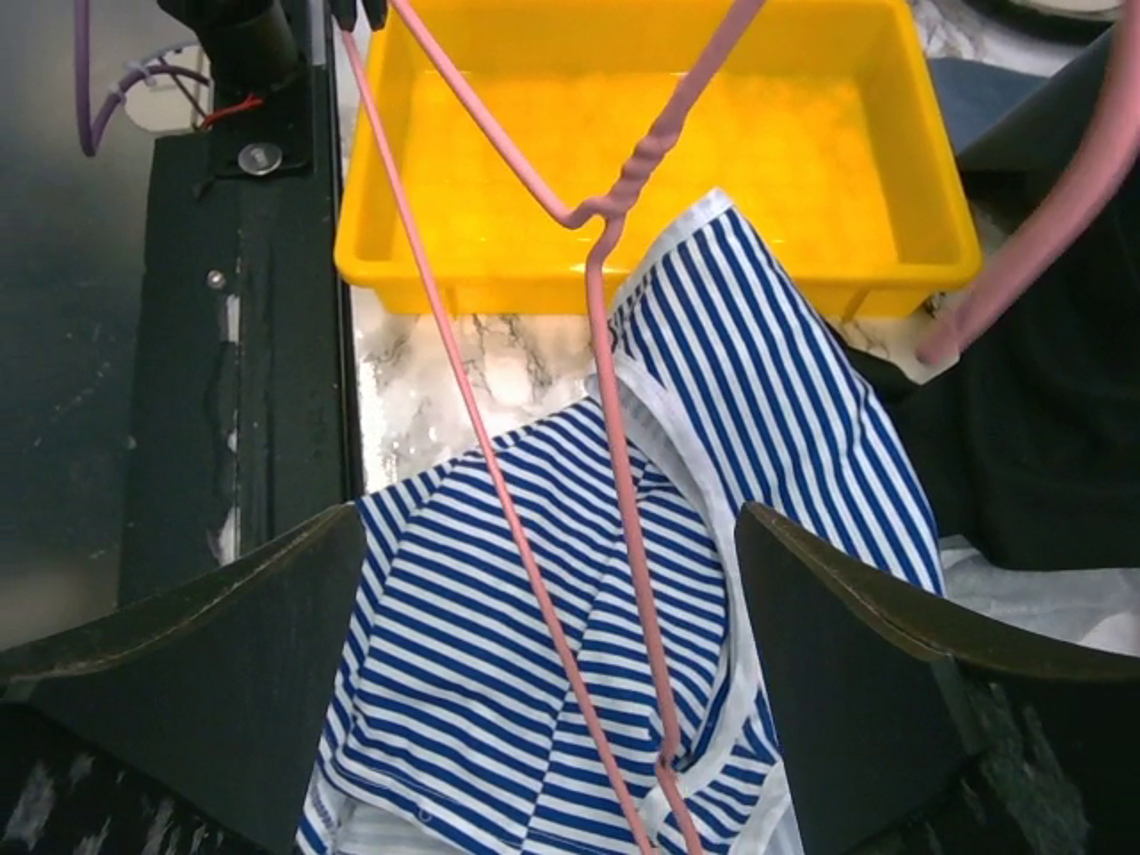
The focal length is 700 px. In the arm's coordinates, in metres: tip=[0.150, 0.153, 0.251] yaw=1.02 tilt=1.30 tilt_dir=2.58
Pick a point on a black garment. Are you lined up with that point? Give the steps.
Black garment: at (1023, 437)
Where the gripper would land if lowered vertically: (551, 649)
Offset right in the image ≈ 0.210 m
Offset up in the image ≈ 0.078 m
Image right, in the arm's axes = (cos(yaw), sin(yaw)) = (cos(1.02), sin(1.02)) = (0.523, 0.852)
Image up, in the arm's axes = (-sin(yaw), cos(yaw)) = (-0.852, 0.523)
Move = offset right × image right + offset up × image up = 0.210 × (0.523, 0.852) + 0.078 × (-0.852, 0.523) = (0.043, 0.220) m
Target = tip + move = (0.150, 0.153) + (0.043, 0.220) = (0.193, 0.373) m
Length of the move = √(0.043² + 0.220²) = 0.224 m
Lined up (within 0.02 m)? 0.224 ≥ 0.02, so no
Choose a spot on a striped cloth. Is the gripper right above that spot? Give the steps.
Striped cloth: at (456, 734)
Where the gripper would land if lowered vertically: (551, 649)
Offset right in the image ≈ -0.044 m
Offset up in the image ≈ -0.038 m
Image right, in the arm's axes = (cos(yaw), sin(yaw)) = (cos(1.02), sin(1.02)) = (0.523, 0.852)
Image up, in the arm's axes = (-sin(yaw), cos(yaw)) = (-0.852, 0.523)
Move = offset right × image right + offset up × image up = -0.044 × (0.523, 0.852) + (-0.038) × (-0.852, 0.523) = (0.009, -0.057) m
Target = tip + move = (0.150, 0.153) + (0.009, -0.057) = (0.159, 0.096) m
Length of the move = √(0.009² + (-0.057)²) = 0.058 m
Lined up (within 0.02 m)? 0.058 ≥ 0.02, so no
